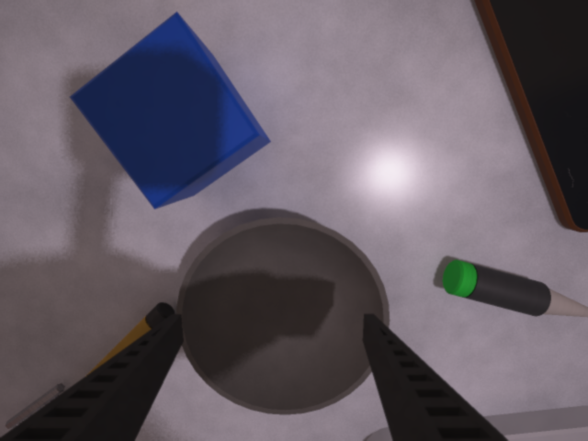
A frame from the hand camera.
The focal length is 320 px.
the marker at column 507, row 290 camera range: 162 millimeters
camera depth of the bowl at column 280, row 315: 183 millimeters
camera range to the spot at pixel column 148, row 249: 181 millimeters
